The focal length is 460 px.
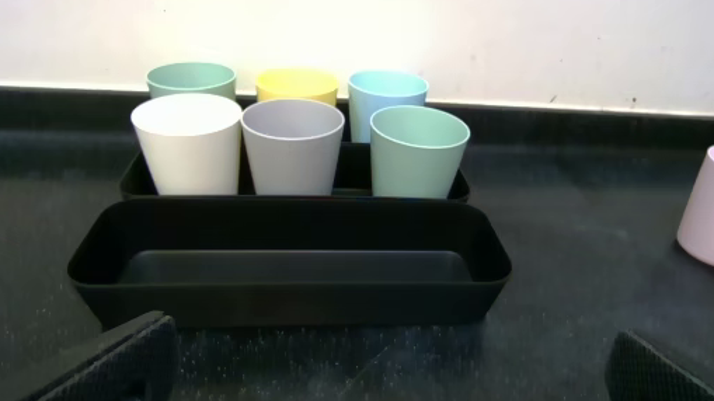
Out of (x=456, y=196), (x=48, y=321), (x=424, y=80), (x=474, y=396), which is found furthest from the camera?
(x=424, y=80)

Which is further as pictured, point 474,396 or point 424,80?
point 424,80

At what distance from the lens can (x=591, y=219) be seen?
411 mm

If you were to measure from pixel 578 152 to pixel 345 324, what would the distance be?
0.386 m

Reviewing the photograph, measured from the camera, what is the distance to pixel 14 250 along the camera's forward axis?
0.327 m

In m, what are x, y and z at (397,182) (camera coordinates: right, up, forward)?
(0.030, 0.013, 0.337)

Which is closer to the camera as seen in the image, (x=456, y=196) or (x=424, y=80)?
(x=456, y=196)

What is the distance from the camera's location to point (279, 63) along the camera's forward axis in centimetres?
45.7

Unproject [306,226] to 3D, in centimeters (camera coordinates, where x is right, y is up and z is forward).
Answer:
(-3.5, -1.9, 32.4)

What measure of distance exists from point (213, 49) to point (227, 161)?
0.545 feet

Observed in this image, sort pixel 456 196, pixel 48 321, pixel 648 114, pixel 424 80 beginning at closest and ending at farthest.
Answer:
pixel 48 321 < pixel 456 196 < pixel 424 80 < pixel 648 114

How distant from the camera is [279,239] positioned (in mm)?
330

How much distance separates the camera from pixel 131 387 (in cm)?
9.0

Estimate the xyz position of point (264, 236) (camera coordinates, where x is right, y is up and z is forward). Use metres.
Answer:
(-0.066, -0.026, 0.328)

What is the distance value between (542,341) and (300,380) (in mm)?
154

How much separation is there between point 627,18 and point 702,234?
0.777 ft

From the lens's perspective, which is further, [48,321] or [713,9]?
[713,9]

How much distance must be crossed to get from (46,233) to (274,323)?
7.93 inches

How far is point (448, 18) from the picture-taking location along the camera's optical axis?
446 millimetres

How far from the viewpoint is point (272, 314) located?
270 mm

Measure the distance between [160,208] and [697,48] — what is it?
56.1cm

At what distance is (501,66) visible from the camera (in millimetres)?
475

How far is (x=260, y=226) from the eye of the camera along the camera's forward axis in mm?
324
